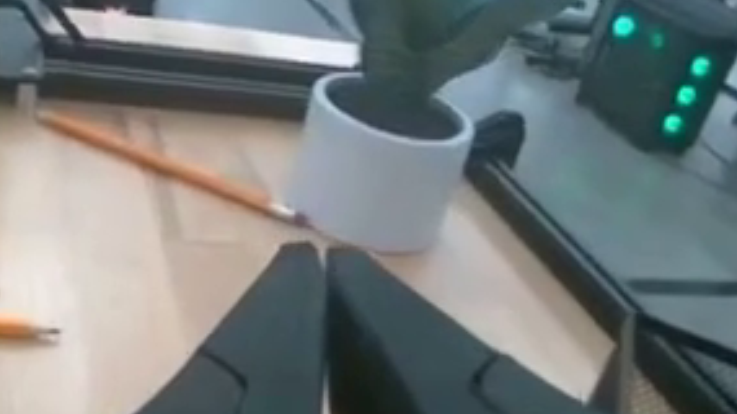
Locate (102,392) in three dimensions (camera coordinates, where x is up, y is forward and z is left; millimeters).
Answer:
(-76, 337, 110)

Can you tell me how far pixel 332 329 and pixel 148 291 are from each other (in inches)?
13.08

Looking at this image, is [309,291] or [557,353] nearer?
[309,291]

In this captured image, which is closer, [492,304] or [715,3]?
[492,304]

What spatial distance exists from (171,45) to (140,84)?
4.05 inches

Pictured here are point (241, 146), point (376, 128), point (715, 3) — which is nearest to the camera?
point (376, 128)

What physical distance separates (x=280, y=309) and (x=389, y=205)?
1.321 feet

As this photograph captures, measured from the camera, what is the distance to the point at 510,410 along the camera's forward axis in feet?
0.222

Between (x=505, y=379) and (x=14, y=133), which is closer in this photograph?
(x=505, y=379)

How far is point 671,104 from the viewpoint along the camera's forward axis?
336.2 cm

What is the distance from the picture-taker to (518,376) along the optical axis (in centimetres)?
7.3

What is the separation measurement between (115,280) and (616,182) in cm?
282.4

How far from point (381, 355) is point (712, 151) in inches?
149.41

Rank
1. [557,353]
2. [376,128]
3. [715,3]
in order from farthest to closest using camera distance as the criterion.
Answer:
[715,3]
[376,128]
[557,353]

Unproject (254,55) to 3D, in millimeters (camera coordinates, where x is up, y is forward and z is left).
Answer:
(128, 697, 97)

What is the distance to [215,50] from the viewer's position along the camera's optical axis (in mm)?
658

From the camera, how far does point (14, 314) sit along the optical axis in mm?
358

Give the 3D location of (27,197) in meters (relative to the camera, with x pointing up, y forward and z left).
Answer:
(0.005, 0.437, 0.186)

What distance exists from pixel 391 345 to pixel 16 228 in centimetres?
38.0

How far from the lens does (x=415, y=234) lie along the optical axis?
0.504m

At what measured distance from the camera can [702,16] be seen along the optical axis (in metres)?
3.296

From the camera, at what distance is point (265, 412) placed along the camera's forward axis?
6.4cm

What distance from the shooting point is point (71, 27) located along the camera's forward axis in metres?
0.586
